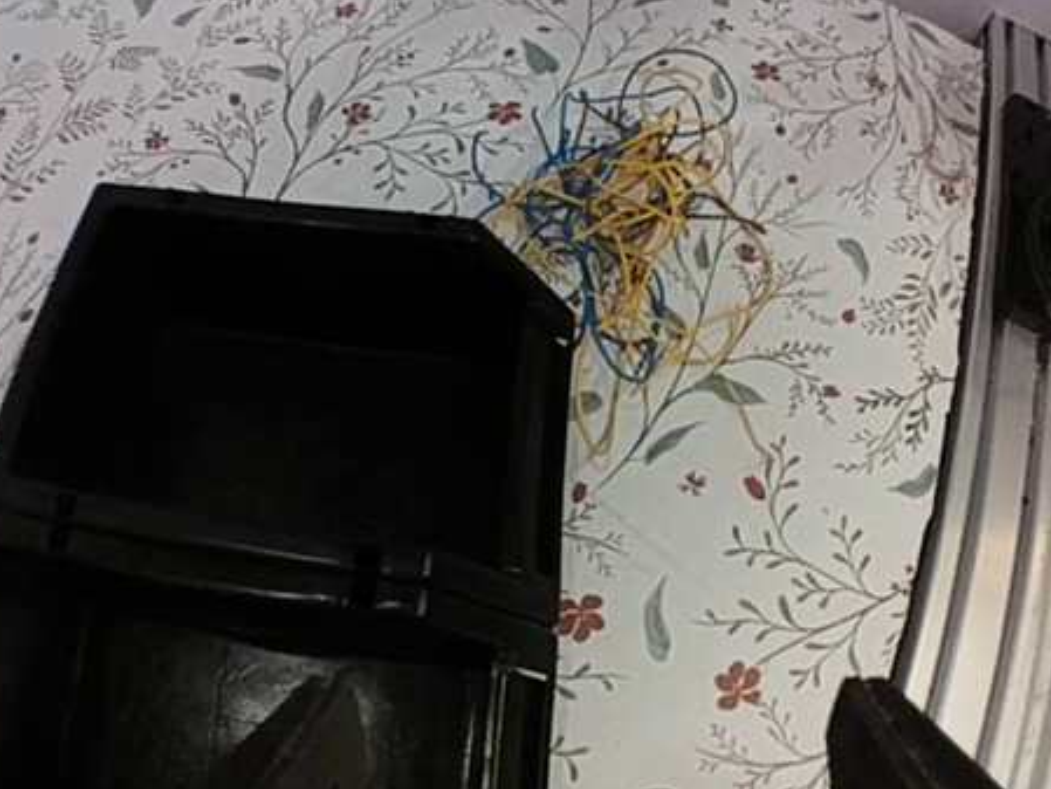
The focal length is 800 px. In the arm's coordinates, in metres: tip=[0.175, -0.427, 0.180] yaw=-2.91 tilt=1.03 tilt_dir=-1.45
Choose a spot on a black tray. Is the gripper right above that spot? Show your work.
Black tray: pixel (319, 225)
Where the gripper would land: (511, 752)
Gap right in the image ≈ -0.073 m
Gap up in the image ≈ 0.153 m
Image right, in the arm's axes = (cos(yaw), sin(yaw)) = (cos(-2.91), sin(-2.91)) = (-0.973, -0.230)
Image up, in the arm's axes = (-sin(yaw), cos(yaw)) = (0.230, -0.973)
Move = gap right × image right + gap up × image up = -0.073 × (-0.973, -0.230) + 0.153 × (0.230, -0.973) = (0.106, -0.132) m
New position = tip + move = (0.175, -0.427) + (0.106, -0.132) = (0.281, -0.559) m
Distance to move = √(0.106² + (-0.132)²) = 0.169 m
Lined up (within 0.02 m)? 0.169 ≥ 0.02, so no
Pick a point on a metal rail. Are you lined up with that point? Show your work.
Metal rail: pixel (1024, 469)
Where the gripper would land: (511, 752)
Gap right in the image ≈ 0.234 m
Gap up in the image ≈ 0.113 m
Image right, in the arm's axes = (cos(yaw), sin(yaw)) = (cos(-2.91), sin(-2.91)) = (-0.973, -0.230)
Image up, in the arm's axes = (-sin(yaw), cos(yaw)) = (0.230, -0.973)
Move = gap right × image right + gap up × image up = 0.234 × (-0.973, -0.230) + 0.113 × (0.230, -0.973) = (-0.202, -0.164) m
New position = tip + move = (0.175, -0.427) + (-0.202, -0.164) = (-0.027, -0.591) m
Distance to move = √((-0.202)² + (-0.164)²) = 0.260 m
Lined up (within 0.02 m)? 0.260 ≥ 0.02, so no
